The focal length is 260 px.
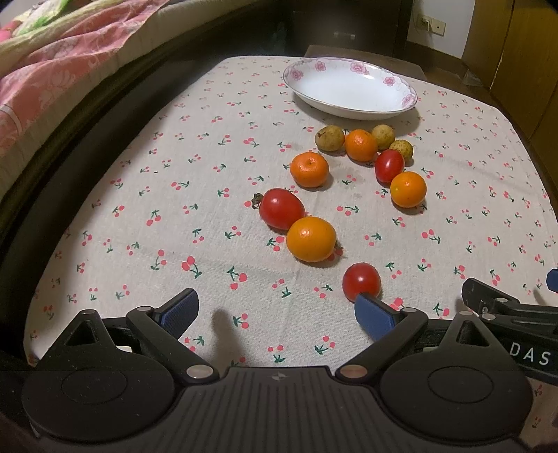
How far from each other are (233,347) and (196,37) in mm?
537

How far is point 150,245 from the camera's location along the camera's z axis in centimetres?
20.5

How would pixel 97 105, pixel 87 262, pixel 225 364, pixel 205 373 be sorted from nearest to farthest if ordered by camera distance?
1. pixel 205 373
2. pixel 225 364
3. pixel 87 262
4. pixel 97 105

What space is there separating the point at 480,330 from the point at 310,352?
11.5 centimetres

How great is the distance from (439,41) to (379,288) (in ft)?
5.370

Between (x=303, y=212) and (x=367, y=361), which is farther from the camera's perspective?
(x=303, y=212)

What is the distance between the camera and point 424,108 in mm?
323

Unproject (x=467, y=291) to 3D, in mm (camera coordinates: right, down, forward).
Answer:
(123, 37, 133)

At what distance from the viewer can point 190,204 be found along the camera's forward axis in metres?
0.228

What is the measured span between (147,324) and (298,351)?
0.109 metres

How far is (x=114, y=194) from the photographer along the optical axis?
23.7 centimetres

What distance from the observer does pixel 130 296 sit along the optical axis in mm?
180

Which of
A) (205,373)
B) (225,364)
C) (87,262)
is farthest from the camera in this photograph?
(87,262)

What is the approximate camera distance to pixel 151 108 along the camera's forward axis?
1.059ft

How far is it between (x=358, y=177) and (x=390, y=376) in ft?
0.706

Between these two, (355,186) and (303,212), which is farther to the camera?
(355,186)

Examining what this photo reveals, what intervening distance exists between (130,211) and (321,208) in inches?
7.14

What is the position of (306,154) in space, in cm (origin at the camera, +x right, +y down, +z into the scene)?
(2.6, -7.2, 22.7)

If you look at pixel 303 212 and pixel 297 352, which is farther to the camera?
pixel 303 212

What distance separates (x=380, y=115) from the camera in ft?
0.842

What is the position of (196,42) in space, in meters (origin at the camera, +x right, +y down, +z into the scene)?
(-0.159, -0.374, 0.387)

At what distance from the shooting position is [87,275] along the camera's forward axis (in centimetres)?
18.8

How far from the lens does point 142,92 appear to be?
0.296 m
